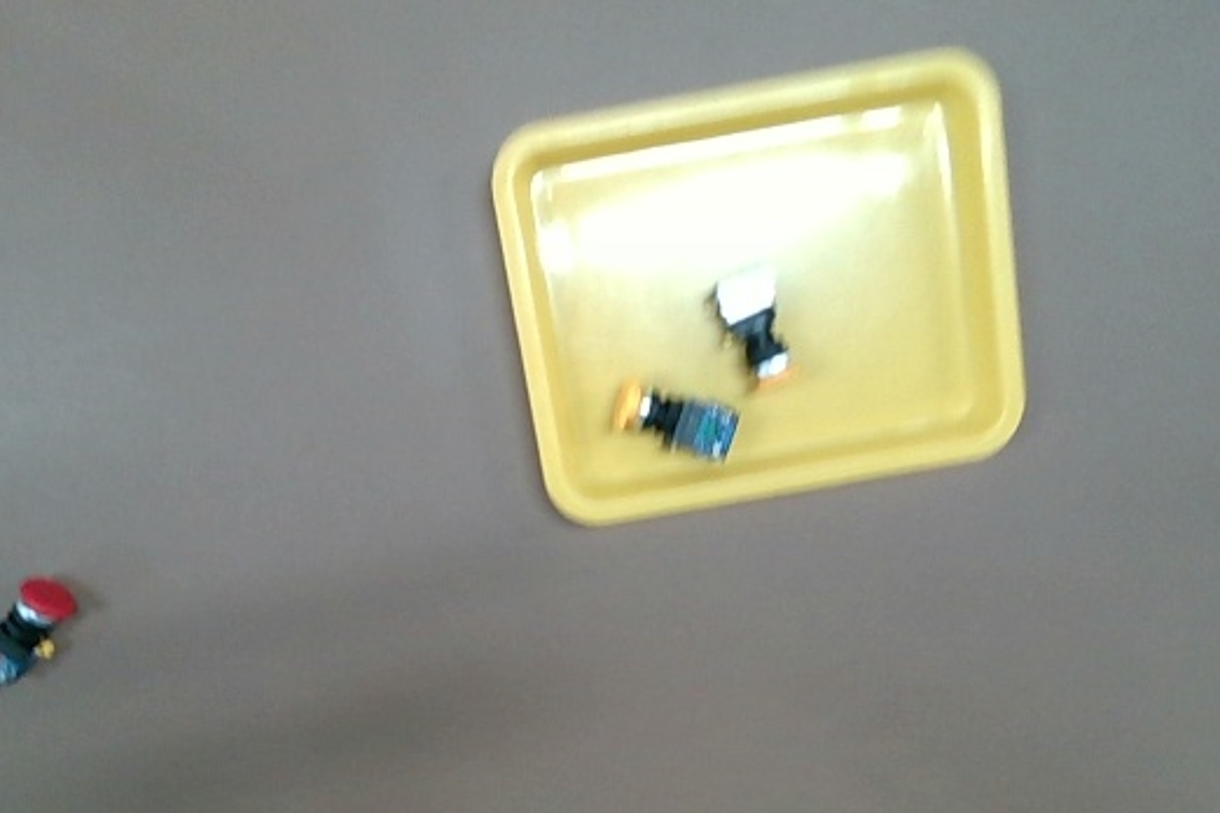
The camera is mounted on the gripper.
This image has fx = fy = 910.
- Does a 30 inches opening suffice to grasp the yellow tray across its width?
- yep
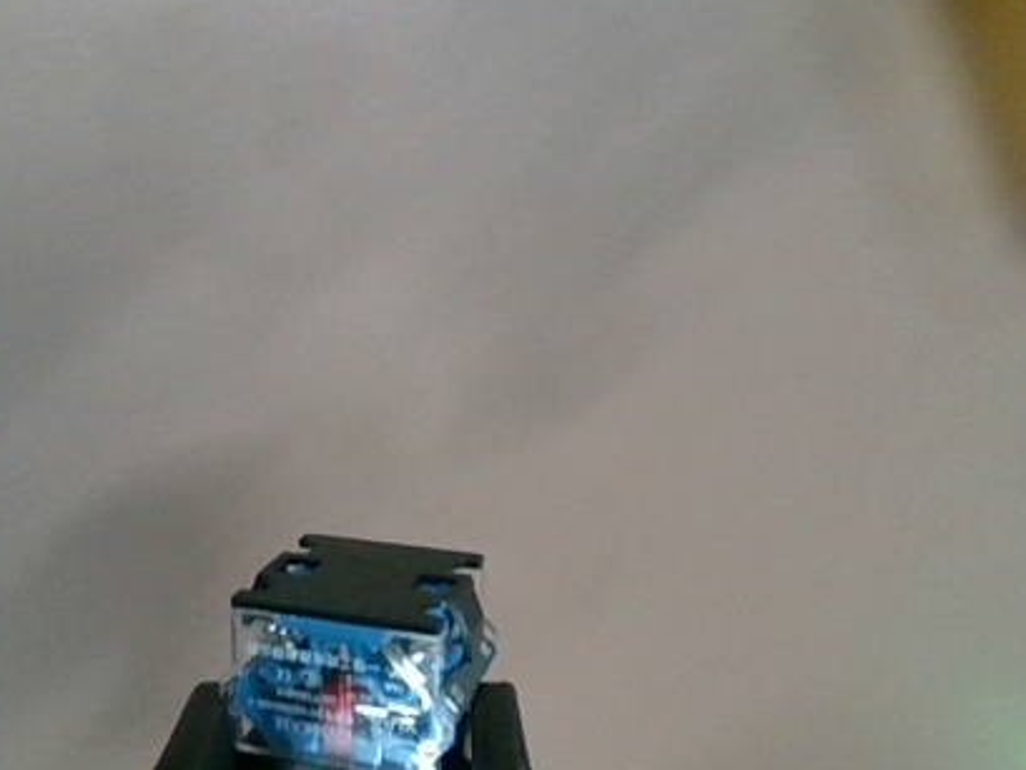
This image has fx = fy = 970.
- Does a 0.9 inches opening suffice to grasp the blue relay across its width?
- nope
